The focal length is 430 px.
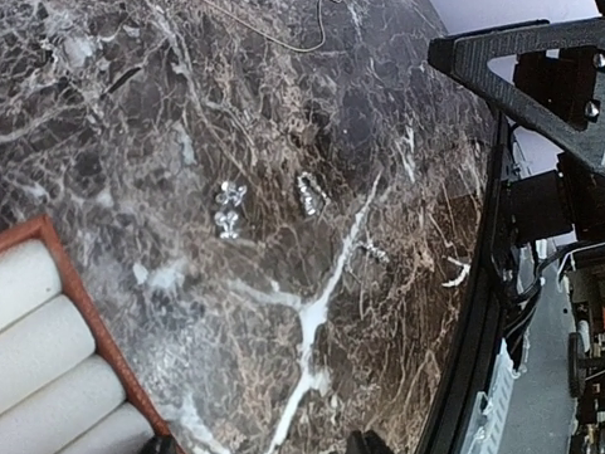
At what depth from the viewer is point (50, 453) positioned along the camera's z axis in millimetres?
71

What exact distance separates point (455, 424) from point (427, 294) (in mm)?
92

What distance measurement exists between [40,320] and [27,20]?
9.5 cm

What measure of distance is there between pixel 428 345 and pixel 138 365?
17.8 cm

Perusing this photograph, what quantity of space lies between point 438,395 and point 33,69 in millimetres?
258

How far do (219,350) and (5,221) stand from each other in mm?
78

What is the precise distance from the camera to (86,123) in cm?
11.7

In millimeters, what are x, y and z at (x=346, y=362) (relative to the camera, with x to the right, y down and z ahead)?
(20, 59, 182)

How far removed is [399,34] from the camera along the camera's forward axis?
32.2 cm

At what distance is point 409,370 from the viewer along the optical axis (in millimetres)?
220

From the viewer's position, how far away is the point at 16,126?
10.0 cm

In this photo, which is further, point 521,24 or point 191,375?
point 521,24

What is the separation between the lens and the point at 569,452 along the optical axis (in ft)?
1.798

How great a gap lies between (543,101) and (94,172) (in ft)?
0.683

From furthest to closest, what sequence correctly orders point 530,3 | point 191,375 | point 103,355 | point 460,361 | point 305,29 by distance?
1. point 530,3
2. point 460,361
3. point 305,29
4. point 191,375
5. point 103,355

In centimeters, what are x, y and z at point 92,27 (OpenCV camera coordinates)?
(-7.0, -6.9, 12.4)

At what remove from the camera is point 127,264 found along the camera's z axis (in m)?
0.119

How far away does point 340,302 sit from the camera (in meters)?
0.188

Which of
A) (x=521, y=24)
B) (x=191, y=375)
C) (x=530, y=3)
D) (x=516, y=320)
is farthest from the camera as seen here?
(x=530, y=3)

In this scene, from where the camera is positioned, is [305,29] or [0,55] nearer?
[0,55]

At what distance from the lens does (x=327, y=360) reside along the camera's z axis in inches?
6.83

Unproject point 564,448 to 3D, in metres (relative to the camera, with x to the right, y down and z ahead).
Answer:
(0.411, 0.334, 0.523)

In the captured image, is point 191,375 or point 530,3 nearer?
point 191,375
